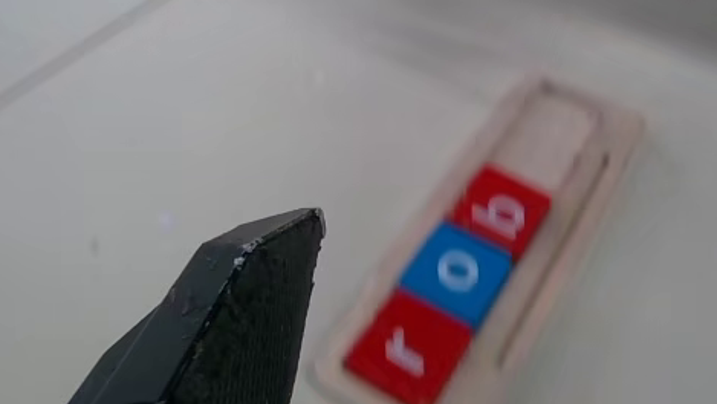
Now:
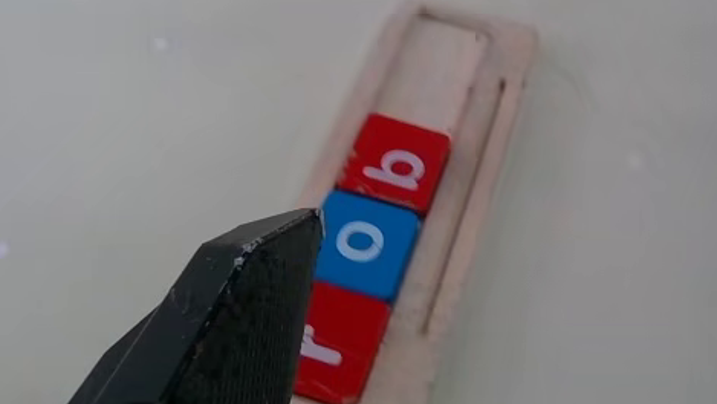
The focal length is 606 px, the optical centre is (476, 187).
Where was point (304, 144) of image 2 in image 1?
[423, 181]
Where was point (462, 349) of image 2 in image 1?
[531, 386]
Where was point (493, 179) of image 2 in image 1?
[584, 241]
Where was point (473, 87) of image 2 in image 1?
[579, 158]
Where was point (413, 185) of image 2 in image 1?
[512, 232]
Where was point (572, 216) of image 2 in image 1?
[653, 288]
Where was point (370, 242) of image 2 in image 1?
[466, 274]
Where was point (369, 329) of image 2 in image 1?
[451, 348]
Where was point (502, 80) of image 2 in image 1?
[606, 155]
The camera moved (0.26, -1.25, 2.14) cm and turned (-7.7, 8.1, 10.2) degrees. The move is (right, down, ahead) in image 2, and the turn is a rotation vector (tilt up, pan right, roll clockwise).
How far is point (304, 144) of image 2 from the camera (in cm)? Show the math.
Match in image 1: (423, 181)
Lens distortion: small
Without the rotation = (423, 181) rotated by (7.7, -8.1, -10.2) degrees = (327, 116)
Shift in y = 116 − 144 = -28 px
Pixels from centre = 116 − 187 = -71 px
Depth = (focal length × move down − pixels from centre × move ahead) / shift = (606 × (-1.25) − (-71) × 2.14) / (-28) = (-757.5 − (-151.94)) / (-28) = -605.56 / (-28) = 21.6 cm
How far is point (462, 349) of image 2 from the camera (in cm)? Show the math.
Match in image 1: (531, 386)
Lens distortion: small
Without the rotation = (531, 386) rotated by (7.7, -8.1, -10.2) degrees = (471, 294)
Shift in y = 294 − 349 = -55 px
Pixels from centre = 294 − 187 = 107 px
Depth = (focal length × move down − pixels from centre × move ahead) / shift = (606 × (-1.25) − 107 × 2.14) / (-55) = (-757.5 − 228.98) / (-55) = -986.48 / (-55) = 17.9 cm
